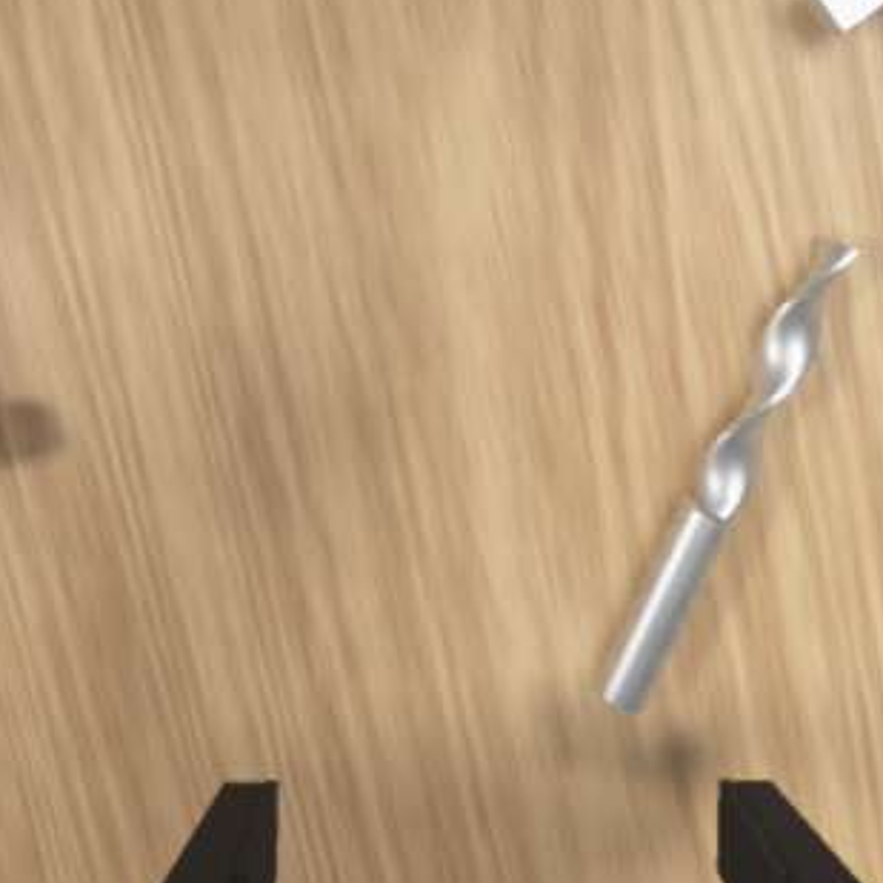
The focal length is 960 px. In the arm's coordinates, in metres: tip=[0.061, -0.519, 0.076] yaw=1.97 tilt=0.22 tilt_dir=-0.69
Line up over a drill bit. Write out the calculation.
Drill bit: at (718, 492)
Spot straight below the gripper: (520, 716)
Offset right in the picture ≈ 0.029 m
Offset up in the picture ≈ 0.042 m
Picture right, in the arm's axes = (cos(yaw), sin(yaw)) = (cos(1.97), sin(1.97)) = (-0.389, 0.921)
Picture up, in the arm's axes = (-sin(yaw), cos(yaw)) = (-0.921, -0.389)
Move = offset right * picture right + offset up * picture up = 0.029 * (-0.389, 0.921) + 0.042 * (-0.921, -0.389) = (-0.050, 0.010) m
Target = tip + move = (0.061, -0.519) + (-0.050, 0.010) = (0.011, -0.509) m
Length of the move = sqrt((-0.050)^2 + 0.010^2) = 0.051 m
Lined up before moving (within 0.02 m)? 0.051 >= 0.02, so no
